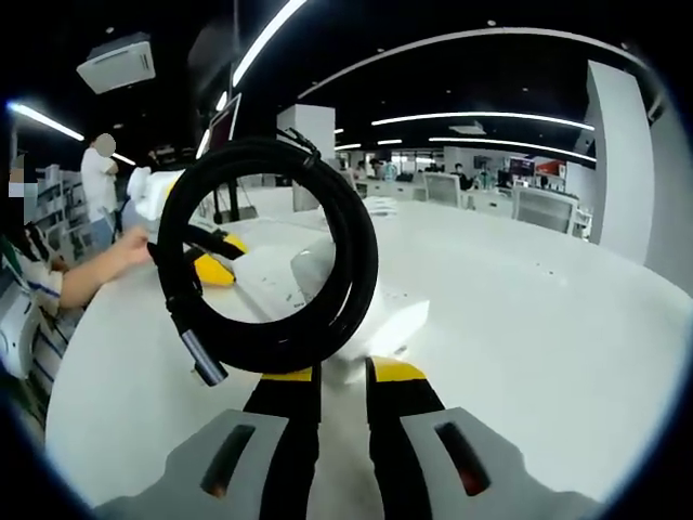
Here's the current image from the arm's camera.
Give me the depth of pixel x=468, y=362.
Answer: ~5.2 inches.
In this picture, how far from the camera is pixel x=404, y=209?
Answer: ~29.2 inches.
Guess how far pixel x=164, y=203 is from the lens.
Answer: ~8.4 inches.
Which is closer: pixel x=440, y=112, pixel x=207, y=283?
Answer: Pixel x=207, y=283.
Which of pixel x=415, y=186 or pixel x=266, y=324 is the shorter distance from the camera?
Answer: Pixel x=266, y=324.
